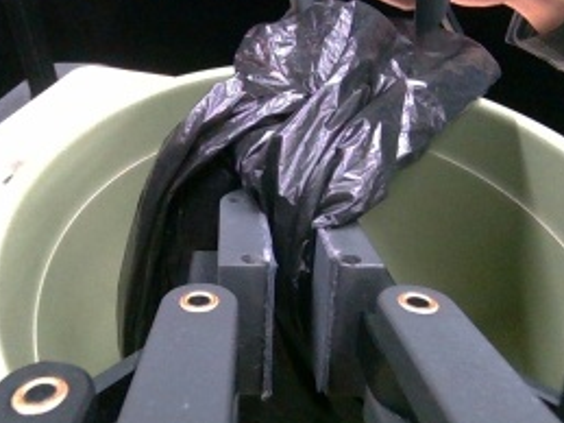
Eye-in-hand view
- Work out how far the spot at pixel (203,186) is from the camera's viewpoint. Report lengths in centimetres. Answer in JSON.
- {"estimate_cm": 11.8}
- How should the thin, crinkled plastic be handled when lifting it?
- Grip it firmly at a gathered, bunched part and lift slowly so it doesn't tear or snag.
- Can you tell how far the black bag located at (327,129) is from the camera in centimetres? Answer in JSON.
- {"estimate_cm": 10.5}
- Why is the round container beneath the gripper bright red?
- It isn't red; the round container is a pale green.
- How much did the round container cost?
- The photo can't show what it cost, so I can't tell.
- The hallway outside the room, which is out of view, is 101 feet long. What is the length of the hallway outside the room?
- 101 feet
